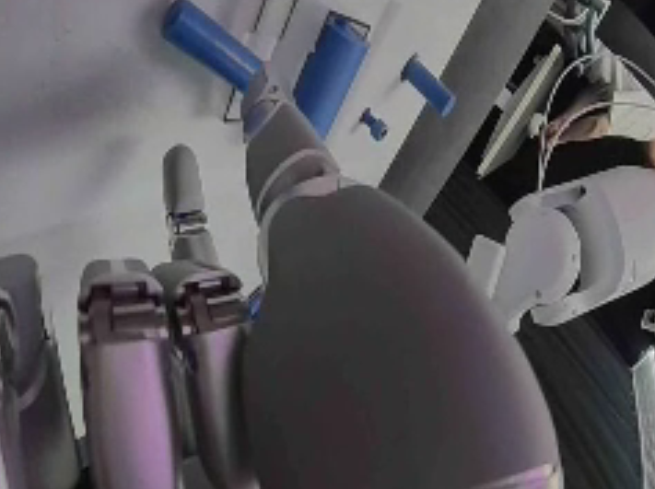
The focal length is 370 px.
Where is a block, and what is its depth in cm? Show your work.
Pixel: (330, 67)
Opposite edges: (304, 62), (352, 85)
Size in pixels = √((352 − 304)² + (85 − 62)²) = 53 px
Physical size ≈ 2.6 cm
Distance from the camera = focal length × physical size ÷ size in pixels = 370 × 2.6 ÷ 53 = 18.2 cm
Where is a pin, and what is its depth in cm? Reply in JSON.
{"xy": [214, 40], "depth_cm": 13.7}
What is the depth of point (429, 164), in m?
0.540
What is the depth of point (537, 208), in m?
0.329
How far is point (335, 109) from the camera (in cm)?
19.4
